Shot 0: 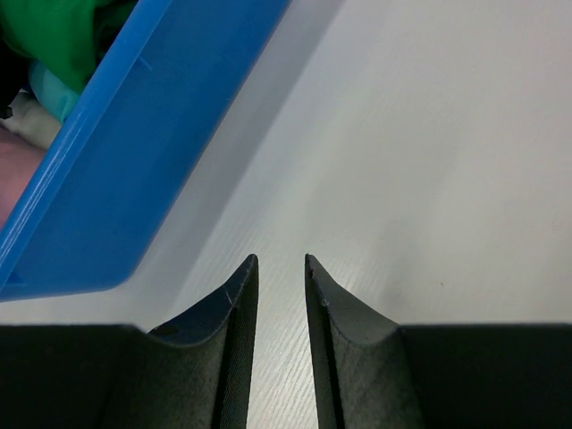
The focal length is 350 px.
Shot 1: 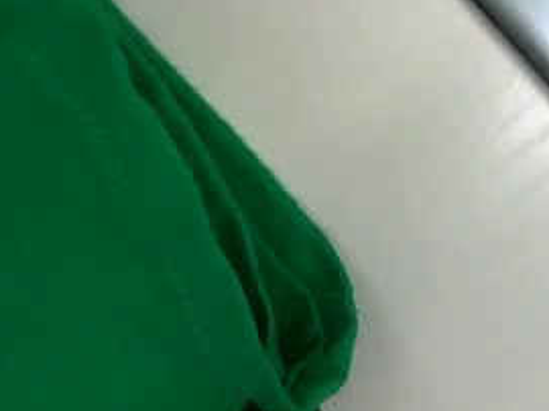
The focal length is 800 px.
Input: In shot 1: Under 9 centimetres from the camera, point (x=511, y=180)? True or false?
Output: false
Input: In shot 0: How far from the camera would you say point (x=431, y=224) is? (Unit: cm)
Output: 22.7
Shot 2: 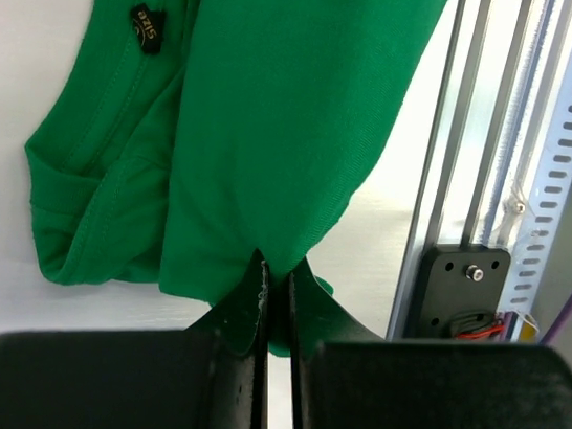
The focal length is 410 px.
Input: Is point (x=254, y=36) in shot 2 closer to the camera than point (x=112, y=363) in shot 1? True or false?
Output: true
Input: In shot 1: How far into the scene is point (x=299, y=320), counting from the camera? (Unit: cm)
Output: 14.6
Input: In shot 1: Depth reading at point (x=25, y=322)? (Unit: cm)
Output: 15.8
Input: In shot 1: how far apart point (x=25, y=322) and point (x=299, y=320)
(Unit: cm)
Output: 5.6
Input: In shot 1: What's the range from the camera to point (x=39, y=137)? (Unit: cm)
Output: 14.7
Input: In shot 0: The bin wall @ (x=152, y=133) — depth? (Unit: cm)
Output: 24.0
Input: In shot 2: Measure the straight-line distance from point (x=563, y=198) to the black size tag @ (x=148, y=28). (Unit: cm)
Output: 29.5
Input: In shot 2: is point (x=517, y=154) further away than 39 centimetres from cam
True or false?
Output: false
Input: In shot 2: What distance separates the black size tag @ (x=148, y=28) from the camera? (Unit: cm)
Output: 16.7
